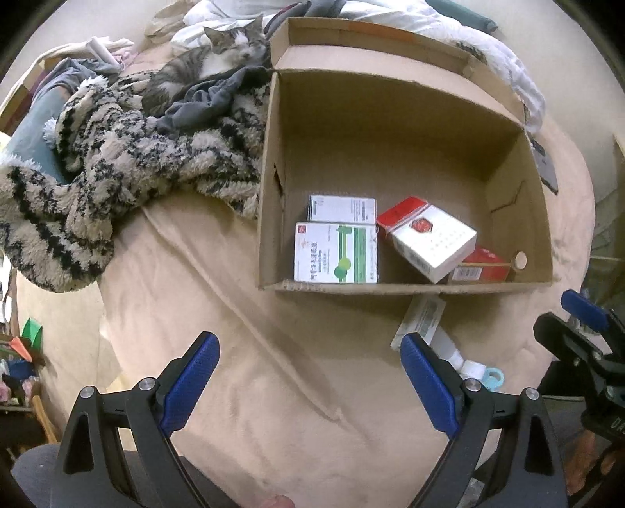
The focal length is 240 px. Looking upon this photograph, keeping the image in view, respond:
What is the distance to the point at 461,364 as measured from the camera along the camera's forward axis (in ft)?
0.644

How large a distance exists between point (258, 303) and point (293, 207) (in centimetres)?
9.9

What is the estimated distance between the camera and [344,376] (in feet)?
0.634

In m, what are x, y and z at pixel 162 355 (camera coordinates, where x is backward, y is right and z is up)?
(-0.188, -0.151, -0.090)

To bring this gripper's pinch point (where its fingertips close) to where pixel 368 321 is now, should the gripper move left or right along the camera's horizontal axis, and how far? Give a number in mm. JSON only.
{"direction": "right", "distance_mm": 48}

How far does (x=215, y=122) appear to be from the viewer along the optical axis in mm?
225

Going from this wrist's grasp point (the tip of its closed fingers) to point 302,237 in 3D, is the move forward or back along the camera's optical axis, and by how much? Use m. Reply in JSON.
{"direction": "forward", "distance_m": 0.077}

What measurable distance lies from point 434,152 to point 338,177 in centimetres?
13.1

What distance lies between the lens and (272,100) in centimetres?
14.5

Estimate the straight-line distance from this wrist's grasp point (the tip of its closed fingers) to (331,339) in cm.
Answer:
8.0

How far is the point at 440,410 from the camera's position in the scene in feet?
0.193

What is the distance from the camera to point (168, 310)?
20.2 centimetres

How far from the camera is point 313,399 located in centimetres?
18.6

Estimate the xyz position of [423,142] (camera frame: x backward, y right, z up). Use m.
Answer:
(-0.233, 0.126, 0.142)

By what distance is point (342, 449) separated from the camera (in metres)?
0.170

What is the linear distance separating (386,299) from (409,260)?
0.044 metres

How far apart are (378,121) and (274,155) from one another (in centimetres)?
12.4

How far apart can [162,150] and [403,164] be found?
0.894ft

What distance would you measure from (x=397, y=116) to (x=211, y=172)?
197 millimetres

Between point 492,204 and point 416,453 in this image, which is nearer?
point 416,453

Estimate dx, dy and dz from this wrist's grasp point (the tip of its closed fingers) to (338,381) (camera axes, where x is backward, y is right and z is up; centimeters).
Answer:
(-6.1, 2.0, -6.7)

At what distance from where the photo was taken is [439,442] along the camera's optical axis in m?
0.171

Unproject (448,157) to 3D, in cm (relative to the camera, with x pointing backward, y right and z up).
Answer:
(-24.7, 16.8, 13.6)
